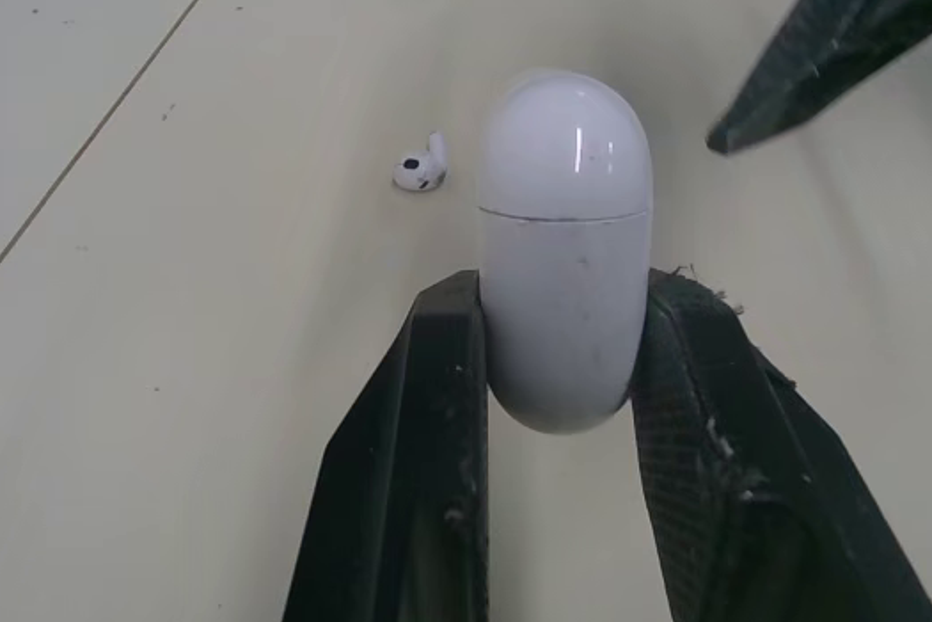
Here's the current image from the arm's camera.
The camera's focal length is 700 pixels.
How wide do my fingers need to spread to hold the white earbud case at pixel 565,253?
19 mm
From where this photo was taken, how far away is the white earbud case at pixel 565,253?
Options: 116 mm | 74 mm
74 mm
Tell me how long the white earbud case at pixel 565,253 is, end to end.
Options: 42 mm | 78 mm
42 mm
